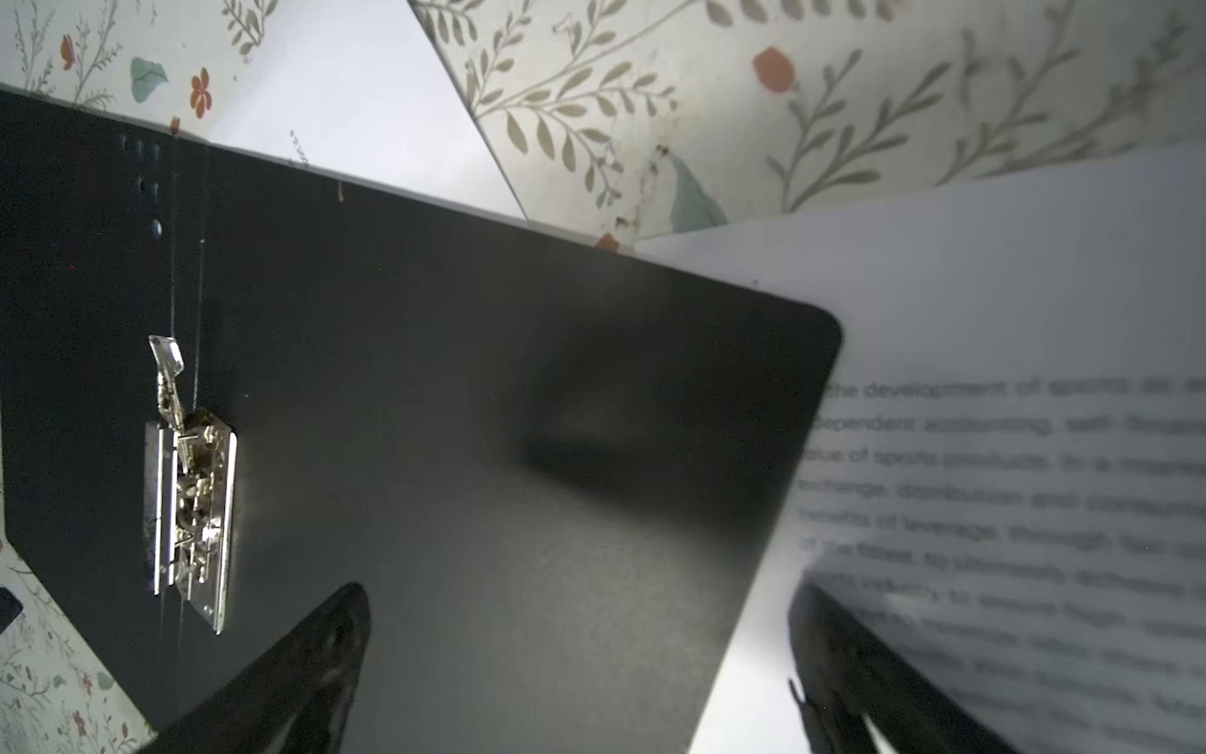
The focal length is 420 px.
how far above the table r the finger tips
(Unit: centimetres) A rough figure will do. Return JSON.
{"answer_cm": 2}

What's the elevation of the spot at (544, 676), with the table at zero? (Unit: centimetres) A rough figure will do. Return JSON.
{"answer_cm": 0}

